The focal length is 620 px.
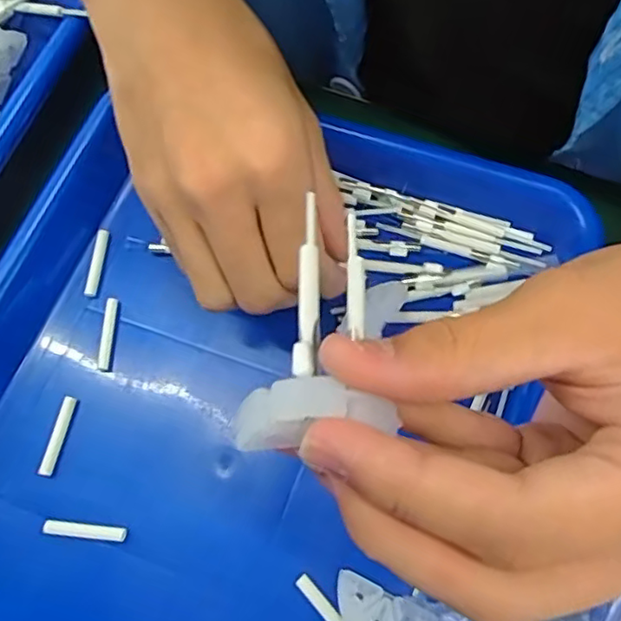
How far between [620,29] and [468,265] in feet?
0.399

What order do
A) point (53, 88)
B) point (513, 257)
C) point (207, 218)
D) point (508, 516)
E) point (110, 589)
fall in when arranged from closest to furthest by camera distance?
1. point (508, 516)
2. point (207, 218)
3. point (110, 589)
4. point (513, 257)
5. point (53, 88)

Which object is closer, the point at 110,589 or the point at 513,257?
the point at 110,589

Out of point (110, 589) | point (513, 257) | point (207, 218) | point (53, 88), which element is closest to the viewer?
point (207, 218)

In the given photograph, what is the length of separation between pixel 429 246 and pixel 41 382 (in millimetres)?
188

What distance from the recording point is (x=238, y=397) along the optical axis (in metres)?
0.283

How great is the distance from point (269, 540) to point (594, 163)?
22.8 centimetres

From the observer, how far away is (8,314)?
28.5 cm

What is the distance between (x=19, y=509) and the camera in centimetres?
27.0

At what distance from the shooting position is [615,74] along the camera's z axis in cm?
19.7

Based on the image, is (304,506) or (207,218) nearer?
(207,218)

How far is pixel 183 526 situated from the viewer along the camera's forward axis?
0.870 ft

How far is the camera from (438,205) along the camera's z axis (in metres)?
0.293

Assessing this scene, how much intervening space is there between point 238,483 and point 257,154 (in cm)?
13.9

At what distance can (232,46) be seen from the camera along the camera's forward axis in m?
0.226

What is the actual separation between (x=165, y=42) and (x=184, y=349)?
0.132 metres

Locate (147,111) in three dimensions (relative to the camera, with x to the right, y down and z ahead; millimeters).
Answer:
(-60, -73, 230)

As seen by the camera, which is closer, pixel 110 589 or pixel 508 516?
pixel 508 516

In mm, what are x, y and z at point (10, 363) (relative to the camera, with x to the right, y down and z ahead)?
(-133, 23, 288)

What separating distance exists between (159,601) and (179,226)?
0.147 meters

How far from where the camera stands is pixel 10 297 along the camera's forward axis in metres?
0.285

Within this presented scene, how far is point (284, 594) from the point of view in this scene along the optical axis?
0.251 meters

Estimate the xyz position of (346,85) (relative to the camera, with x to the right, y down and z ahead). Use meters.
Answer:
(0.020, -0.122, 0.332)
